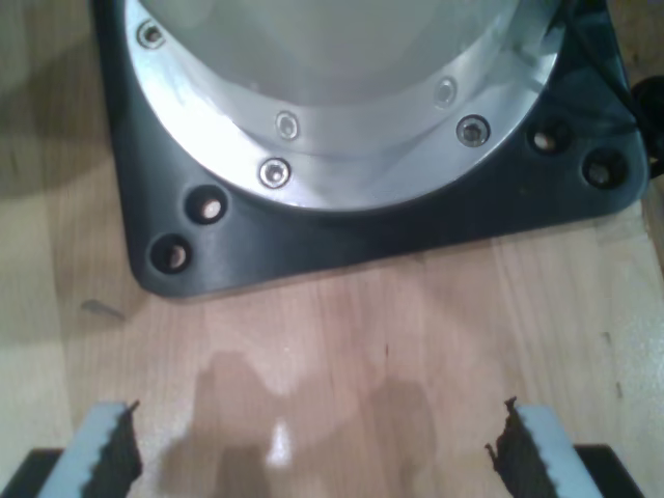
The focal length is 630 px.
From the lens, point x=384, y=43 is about 11 cm away.
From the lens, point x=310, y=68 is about 12 cm away.
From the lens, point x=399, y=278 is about 18 cm away.
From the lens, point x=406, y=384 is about 17 cm away.
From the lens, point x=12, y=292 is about 19 cm away.
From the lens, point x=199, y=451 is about 18 cm away.
